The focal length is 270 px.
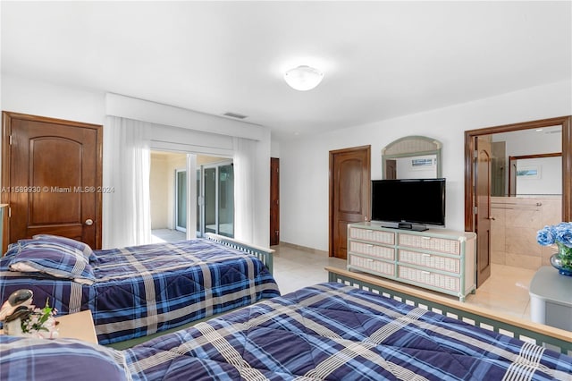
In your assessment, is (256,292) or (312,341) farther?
(256,292)

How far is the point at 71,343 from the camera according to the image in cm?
70

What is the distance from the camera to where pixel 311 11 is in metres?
1.70

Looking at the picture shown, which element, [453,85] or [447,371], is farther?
[453,85]

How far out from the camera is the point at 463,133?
3.51 m

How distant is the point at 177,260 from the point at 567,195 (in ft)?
12.8

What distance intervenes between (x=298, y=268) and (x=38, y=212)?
11.0 feet

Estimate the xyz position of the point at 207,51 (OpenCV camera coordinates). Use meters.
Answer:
(-0.63, -1.13, 2.21)

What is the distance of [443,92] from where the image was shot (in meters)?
3.10

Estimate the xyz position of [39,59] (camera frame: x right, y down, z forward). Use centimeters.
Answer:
(-214, -114, 237)

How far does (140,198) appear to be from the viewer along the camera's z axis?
342 cm

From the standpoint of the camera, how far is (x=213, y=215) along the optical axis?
15.7 feet

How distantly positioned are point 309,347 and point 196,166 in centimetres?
365

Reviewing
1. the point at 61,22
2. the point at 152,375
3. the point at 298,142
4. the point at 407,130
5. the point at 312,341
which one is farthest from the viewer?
the point at 298,142

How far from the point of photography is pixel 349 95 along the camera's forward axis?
320 cm

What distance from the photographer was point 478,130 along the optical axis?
336 centimetres

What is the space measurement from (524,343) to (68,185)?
3.92m

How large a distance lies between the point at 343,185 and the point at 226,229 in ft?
7.41

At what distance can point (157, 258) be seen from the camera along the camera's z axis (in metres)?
2.47

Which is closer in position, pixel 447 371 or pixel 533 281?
pixel 447 371

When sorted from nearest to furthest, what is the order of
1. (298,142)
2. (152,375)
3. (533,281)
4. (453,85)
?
(152,375)
(533,281)
(453,85)
(298,142)

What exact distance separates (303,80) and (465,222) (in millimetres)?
2809

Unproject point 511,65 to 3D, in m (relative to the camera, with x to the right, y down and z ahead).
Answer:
(2.01, -1.11, 2.43)
